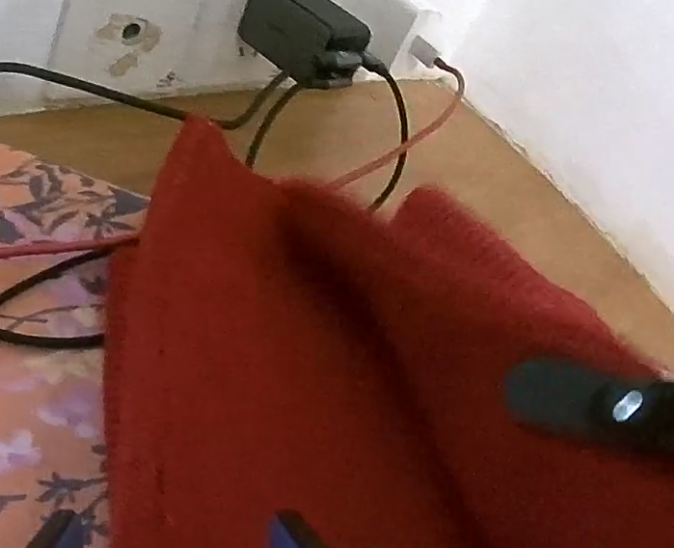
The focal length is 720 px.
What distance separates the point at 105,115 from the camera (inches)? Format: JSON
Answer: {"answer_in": 15.6}
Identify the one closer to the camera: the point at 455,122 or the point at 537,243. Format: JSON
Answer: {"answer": "point at 537,243"}
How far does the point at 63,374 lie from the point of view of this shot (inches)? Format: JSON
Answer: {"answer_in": 10.1}
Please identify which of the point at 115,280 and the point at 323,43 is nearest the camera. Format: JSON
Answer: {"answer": "point at 115,280"}
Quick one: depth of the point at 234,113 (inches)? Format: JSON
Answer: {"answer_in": 18.3}
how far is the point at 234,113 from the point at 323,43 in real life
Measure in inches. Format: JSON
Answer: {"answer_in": 3.9}
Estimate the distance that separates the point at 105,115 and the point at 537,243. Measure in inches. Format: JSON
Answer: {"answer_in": 12.9}
